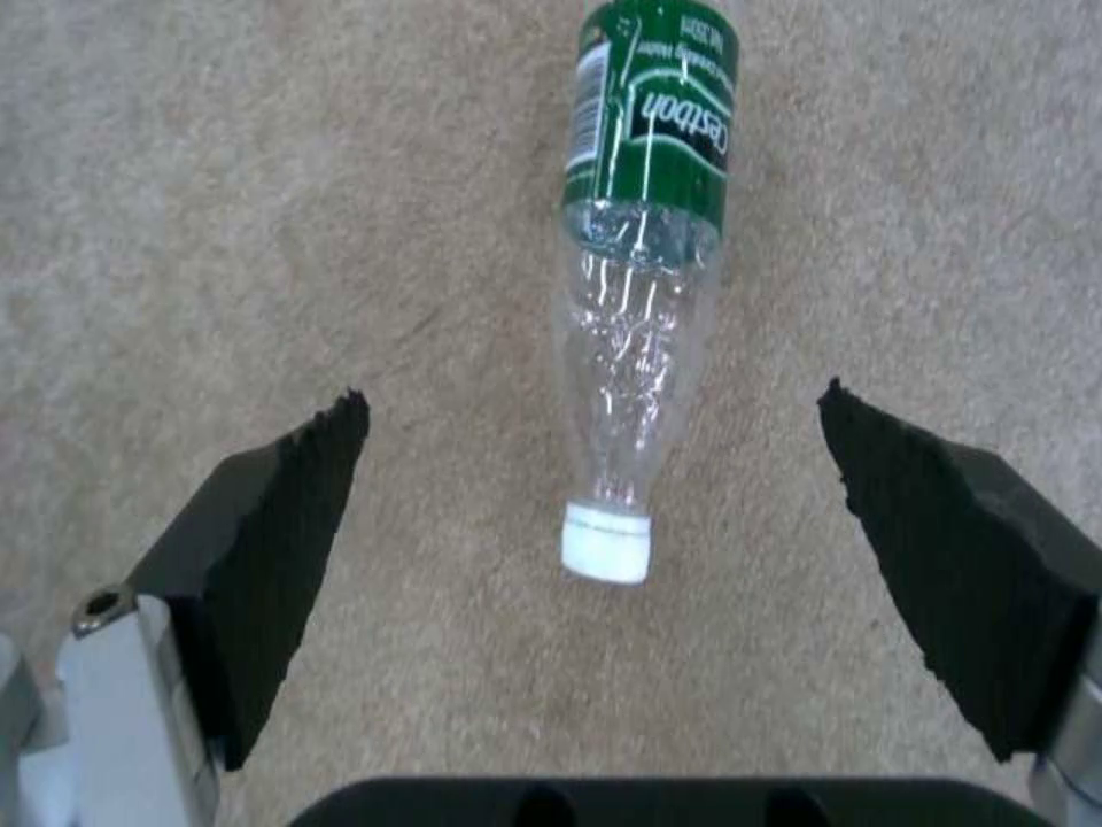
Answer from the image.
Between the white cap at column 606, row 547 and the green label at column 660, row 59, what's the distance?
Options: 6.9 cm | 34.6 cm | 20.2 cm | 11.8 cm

11.8 cm

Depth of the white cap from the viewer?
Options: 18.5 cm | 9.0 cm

18.5 cm

